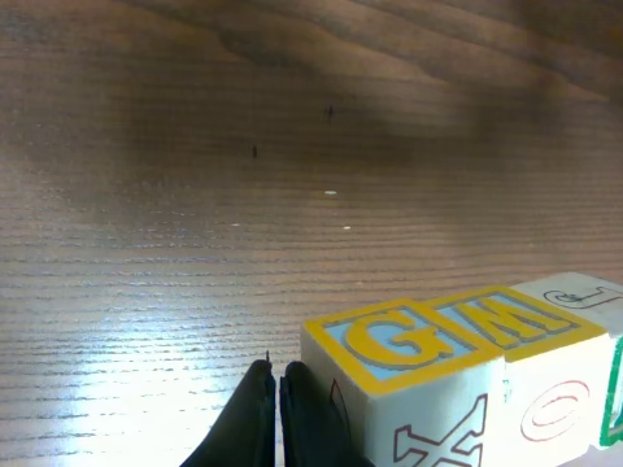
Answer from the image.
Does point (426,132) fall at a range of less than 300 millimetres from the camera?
Yep
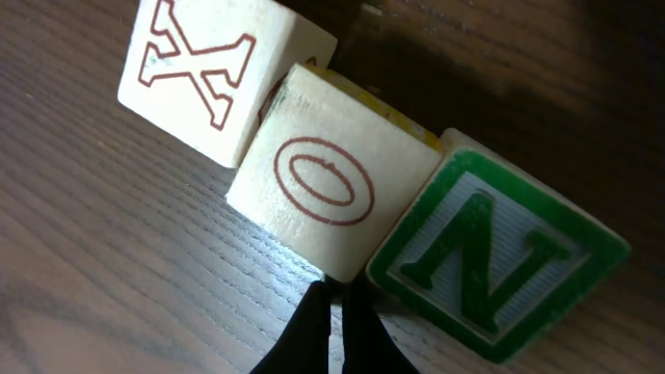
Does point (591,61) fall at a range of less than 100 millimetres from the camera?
Yep
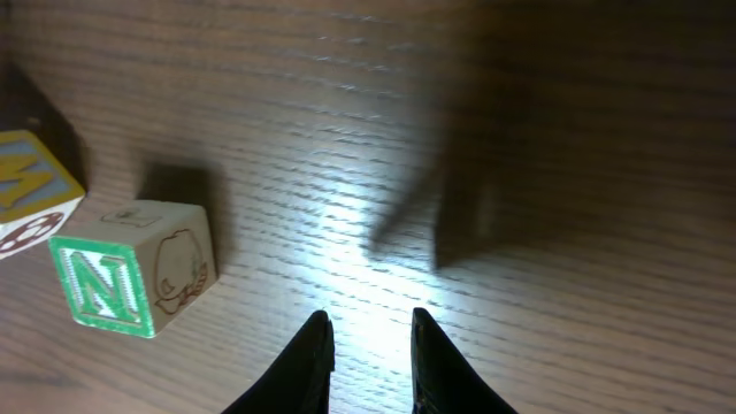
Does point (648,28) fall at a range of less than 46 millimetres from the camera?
Nope
